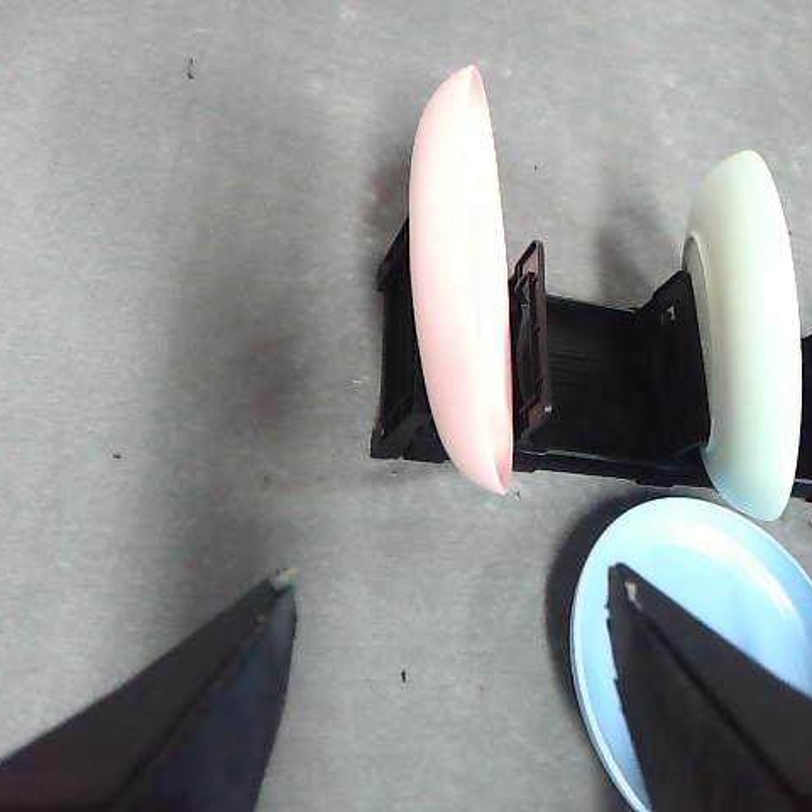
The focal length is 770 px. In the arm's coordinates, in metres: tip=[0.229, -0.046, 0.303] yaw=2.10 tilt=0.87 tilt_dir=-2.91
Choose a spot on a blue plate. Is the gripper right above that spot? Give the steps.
Blue plate: at (694, 548)
Where the gripper would land: (256, 726)
Offset right in the picture ≈ 0.248 m
Offset up in the picture ≈ 0.104 m
Picture right, in the arm's axes = (cos(yaw), sin(yaw)) = (cos(2.10), sin(2.10)) = (-0.505, 0.863)
Picture up, in the arm's axes = (-sin(yaw), cos(yaw)) = (-0.863, -0.505)
Move = offset right × picture right + offset up × picture up = 0.248 × (-0.505, 0.863) + 0.104 × (-0.863, -0.505) = (-0.215, 0.162) m
Target = tip + move = (0.229, -0.046) + (-0.215, 0.162) = (0.014, 0.116) m
Length of the move = √((-0.215)² + 0.162²) = 0.269 m
Lined up (within 0.02 m)? 0.269 ≥ 0.02, so no
